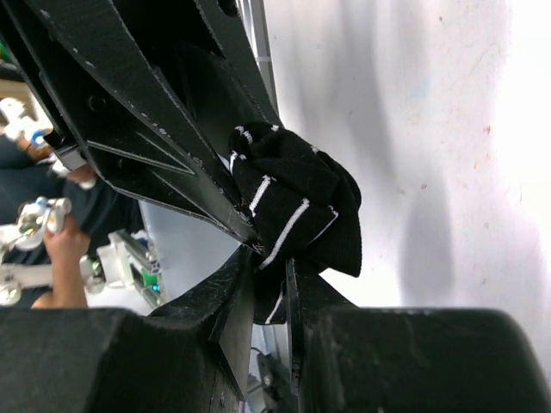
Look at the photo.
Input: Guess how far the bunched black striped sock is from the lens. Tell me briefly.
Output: The camera sees the bunched black striped sock at a depth of 110 mm.
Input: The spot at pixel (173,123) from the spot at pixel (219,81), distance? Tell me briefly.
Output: From the spot at pixel (173,123) to the spot at pixel (219,81) it is 30 mm.
